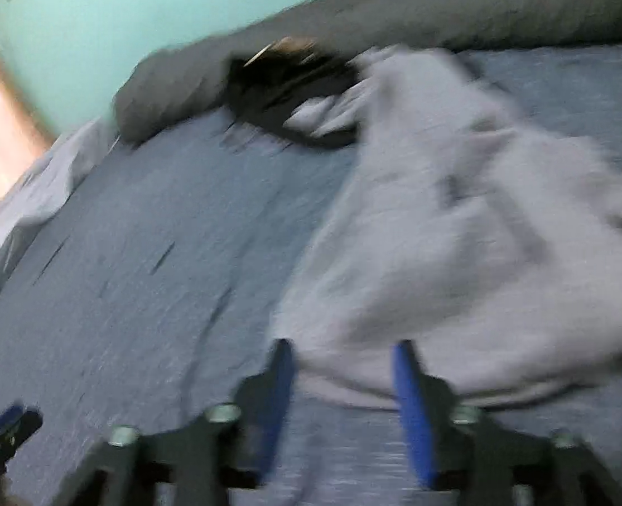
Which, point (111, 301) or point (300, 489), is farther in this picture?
point (111, 301)

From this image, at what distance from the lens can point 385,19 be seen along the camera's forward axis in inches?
24.70

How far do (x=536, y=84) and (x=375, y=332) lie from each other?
1.685ft

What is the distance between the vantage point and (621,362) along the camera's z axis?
0.508 feet

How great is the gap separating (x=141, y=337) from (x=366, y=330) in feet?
0.91

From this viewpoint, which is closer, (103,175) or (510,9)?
(510,9)

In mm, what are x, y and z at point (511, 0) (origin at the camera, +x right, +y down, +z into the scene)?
(409, -549, 488)

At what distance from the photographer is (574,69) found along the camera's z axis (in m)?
0.42

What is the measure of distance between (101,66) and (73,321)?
1.30 meters

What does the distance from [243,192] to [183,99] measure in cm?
57.0

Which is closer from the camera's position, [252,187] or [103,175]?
[252,187]

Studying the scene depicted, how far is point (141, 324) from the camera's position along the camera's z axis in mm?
379

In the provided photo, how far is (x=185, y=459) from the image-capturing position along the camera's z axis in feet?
0.21

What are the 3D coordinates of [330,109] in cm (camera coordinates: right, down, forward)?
(2.9, -24.1, 53.8)

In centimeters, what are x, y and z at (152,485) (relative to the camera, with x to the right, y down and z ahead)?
(-4.2, 5.7, 6.5)

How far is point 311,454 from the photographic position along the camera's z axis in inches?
8.47

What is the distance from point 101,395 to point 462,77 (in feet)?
1.98

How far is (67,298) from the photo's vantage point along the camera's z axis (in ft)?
1.70

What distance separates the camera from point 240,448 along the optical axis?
0.232 feet

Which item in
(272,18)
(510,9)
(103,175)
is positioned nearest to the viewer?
(510,9)

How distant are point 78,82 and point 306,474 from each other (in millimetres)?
1829

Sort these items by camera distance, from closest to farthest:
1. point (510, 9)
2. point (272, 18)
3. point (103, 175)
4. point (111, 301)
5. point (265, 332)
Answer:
point (265, 332) < point (111, 301) < point (510, 9) < point (272, 18) < point (103, 175)

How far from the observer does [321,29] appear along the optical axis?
700 millimetres
